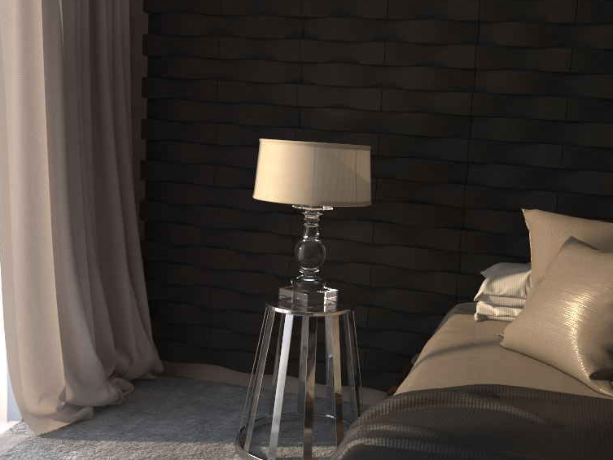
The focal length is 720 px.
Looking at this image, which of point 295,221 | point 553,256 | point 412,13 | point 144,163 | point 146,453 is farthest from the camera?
point 144,163

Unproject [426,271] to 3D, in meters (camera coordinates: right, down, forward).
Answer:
(0.55, 0.19, 3.21)

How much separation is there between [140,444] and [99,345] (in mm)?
586

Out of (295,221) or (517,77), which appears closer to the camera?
(517,77)

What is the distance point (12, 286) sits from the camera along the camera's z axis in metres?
2.88

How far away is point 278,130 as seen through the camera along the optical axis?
3376 mm

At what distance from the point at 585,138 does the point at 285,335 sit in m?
1.49

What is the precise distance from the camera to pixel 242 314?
11.5 ft

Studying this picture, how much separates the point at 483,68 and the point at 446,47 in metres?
0.19

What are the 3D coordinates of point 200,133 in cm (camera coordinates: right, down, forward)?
(-50, -46, 351)

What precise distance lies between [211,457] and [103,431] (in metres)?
0.51

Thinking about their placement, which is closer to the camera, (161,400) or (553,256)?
(553,256)

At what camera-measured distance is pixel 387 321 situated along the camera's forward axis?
328 cm

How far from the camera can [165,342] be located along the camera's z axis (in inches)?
145

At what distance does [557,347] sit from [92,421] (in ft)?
6.75

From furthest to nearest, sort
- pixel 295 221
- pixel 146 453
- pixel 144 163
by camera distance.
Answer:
pixel 144 163, pixel 295 221, pixel 146 453

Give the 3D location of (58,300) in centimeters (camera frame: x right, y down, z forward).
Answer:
(-102, 30, 309)

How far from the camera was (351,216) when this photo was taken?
10.8 ft

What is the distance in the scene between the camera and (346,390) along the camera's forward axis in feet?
11.4

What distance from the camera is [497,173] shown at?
3038 mm

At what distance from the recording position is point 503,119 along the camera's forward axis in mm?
3006

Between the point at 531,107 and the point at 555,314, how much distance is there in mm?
1261
